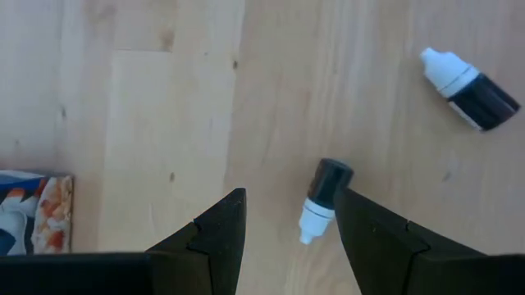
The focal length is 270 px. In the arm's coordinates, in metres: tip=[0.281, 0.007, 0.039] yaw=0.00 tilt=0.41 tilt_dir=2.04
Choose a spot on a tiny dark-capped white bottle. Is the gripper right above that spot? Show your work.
Tiny dark-capped white bottle: pixel (322, 199)
Spot straight below the gripper: (298, 183)
Offset right in the picture ≈ 0.014 m
Offset up in the picture ≈ -0.007 m
Picture right, in the arm's axes = (cos(yaw), sin(yaw)) = (cos(0.00), sin(0.00)) = (1.000, 0.000)
Picture up, in the arm's axes = (-sin(yaw), cos(yaw)) = (0.000, 1.000)
Move = offset right · picture right + offset up · picture up = 0.014 · (1.000, 0.000) + (-0.007) · (0.000, 1.000) = (0.014, -0.007) m
Goal = tip + move = (0.281, 0.007) + (0.014, -0.007) = (0.295, 0.000) m
Distance to move = √(0.014² + (-0.007)²) = 0.016 m
Lined up (within 0.02 m)? 0.016 < 0.02, so yes
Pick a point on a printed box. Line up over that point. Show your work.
Printed box: pixel (33, 211)
Spot straight below the gripper: (298, 183)
Offset right in the picture ≈ -0.167 m
Offset up in the picture ≈ -0.019 m
Picture right, in the arm's axes = (cos(yaw), sin(yaw)) = (cos(0.00), sin(0.00)) = (1.000, 0.000)
Picture up, in the arm's axes = (-sin(yaw), cos(yaw)) = (0.000, 1.000)
Move = offset right · picture right + offset up · picture up = -0.167 · (1.000, 0.000) + (-0.019) · (0.000, 1.000) = (-0.167, -0.019) m
Goal = tip + move = (0.281, 0.007) + (-0.167, -0.019) = (0.114, -0.012) m
Distance to move = √((-0.167)² + (-0.019)²) = 0.168 m
Lined up already (within 0.02 m)? 0.168 ≥ 0.02, so no
